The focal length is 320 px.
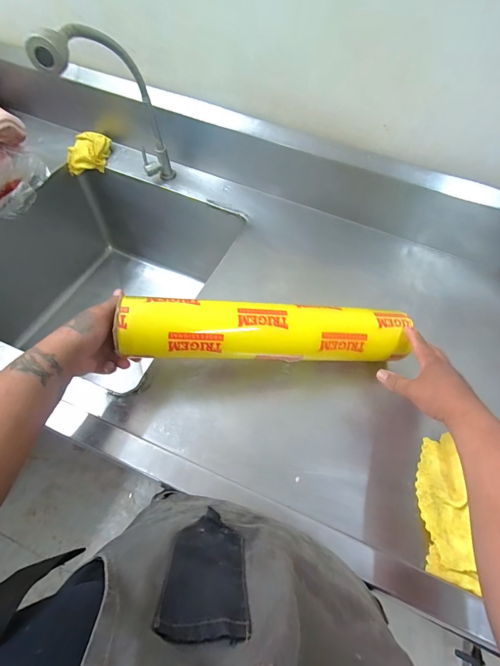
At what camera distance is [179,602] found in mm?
216

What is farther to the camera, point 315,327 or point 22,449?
point 315,327

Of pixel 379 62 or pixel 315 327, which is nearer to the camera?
pixel 315 327

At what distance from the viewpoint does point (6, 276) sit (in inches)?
31.63

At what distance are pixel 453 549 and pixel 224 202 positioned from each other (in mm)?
785

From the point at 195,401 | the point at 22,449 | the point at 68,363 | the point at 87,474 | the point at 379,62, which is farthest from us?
the point at 87,474

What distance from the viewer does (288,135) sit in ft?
2.249

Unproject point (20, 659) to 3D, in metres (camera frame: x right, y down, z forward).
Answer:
(-0.119, 0.170, 0.165)

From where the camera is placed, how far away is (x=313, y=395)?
1.807 feet

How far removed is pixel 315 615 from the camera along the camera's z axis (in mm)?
238

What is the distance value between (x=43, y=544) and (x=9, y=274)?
0.941 m

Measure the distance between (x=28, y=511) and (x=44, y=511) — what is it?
48 mm

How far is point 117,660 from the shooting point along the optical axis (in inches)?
6.36

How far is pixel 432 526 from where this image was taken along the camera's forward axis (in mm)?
432

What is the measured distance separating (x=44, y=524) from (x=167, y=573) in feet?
4.009

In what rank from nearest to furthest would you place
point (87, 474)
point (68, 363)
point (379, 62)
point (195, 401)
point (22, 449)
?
point (22, 449), point (68, 363), point (195, 401), point (379, 62), point (87, 474)

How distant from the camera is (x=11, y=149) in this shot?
0.704 m

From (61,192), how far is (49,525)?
112.3cm

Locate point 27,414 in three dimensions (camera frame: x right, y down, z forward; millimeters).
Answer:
(-245, 90, 348)

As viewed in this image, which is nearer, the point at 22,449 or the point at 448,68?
the point at 22,449

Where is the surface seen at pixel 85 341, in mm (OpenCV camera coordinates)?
(-210, 11, 405)

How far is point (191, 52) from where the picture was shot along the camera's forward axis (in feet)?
2.166

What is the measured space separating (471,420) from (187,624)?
346 mm
